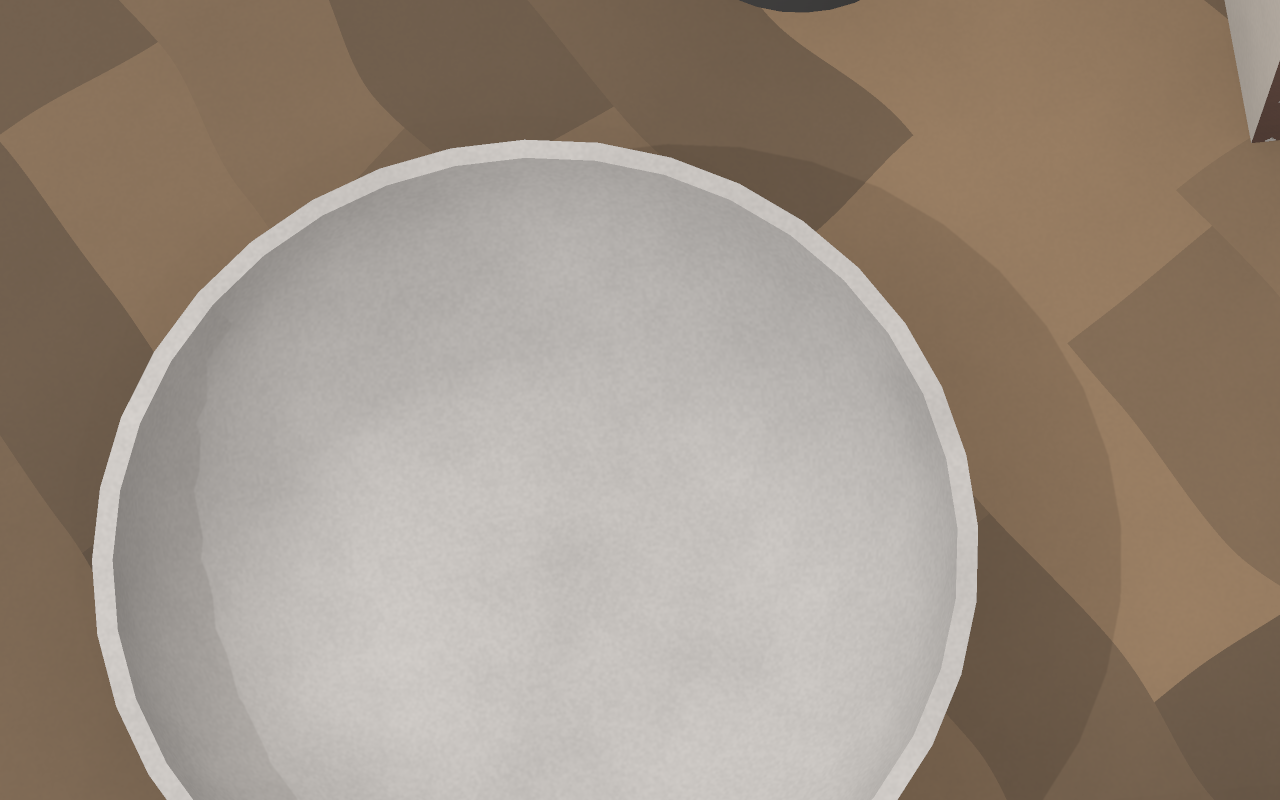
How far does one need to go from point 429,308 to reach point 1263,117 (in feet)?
0.44

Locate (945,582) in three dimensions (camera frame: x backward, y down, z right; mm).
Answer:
(-523, 27, 45)

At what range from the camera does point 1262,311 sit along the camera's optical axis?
22.34 inches

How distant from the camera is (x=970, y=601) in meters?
0.52

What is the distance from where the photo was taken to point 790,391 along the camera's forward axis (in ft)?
1.81

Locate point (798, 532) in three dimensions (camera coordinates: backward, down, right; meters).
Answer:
(-0.549, 0.020, 0.024)

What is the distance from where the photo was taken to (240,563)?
0.55 meters

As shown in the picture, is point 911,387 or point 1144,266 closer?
point 911,387

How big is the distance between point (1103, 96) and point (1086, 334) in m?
0.04

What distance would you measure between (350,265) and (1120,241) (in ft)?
0.40

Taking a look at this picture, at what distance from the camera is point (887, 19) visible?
58.6 centimetres

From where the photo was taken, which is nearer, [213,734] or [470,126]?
[213,734]

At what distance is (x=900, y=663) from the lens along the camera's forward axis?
0.53 m

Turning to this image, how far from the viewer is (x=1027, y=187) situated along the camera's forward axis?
575 mm

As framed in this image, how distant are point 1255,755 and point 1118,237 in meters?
0.09

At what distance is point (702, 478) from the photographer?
0.56m

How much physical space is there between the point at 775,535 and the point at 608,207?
2.22 inches

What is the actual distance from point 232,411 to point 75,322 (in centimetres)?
3.9

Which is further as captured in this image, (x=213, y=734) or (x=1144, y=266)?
(x=1144, y=266)

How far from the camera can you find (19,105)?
0.58m

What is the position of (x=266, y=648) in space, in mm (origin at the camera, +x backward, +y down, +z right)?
(-543, 38, -56)
